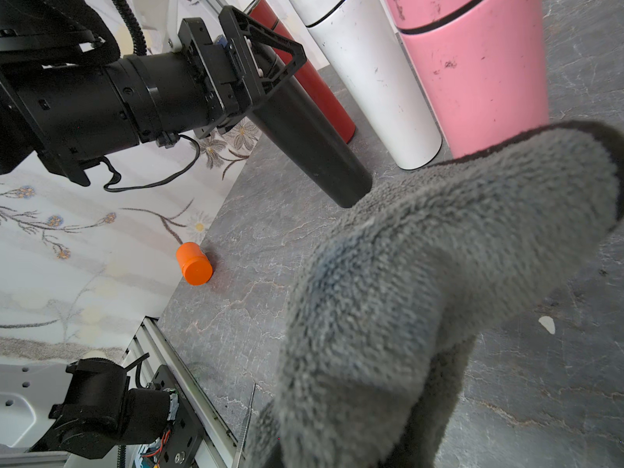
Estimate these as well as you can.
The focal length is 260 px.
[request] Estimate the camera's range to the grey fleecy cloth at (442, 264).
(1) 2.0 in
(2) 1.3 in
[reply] 1
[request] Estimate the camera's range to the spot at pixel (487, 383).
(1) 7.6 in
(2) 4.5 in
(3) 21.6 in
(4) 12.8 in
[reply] 1
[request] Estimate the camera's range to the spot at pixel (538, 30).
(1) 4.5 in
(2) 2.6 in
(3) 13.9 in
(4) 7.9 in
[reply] 1
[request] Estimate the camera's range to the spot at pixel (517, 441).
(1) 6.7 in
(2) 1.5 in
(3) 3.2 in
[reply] 1
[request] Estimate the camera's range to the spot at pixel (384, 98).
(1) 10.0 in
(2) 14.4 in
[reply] 1
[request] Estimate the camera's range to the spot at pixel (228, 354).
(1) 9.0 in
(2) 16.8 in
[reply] 2
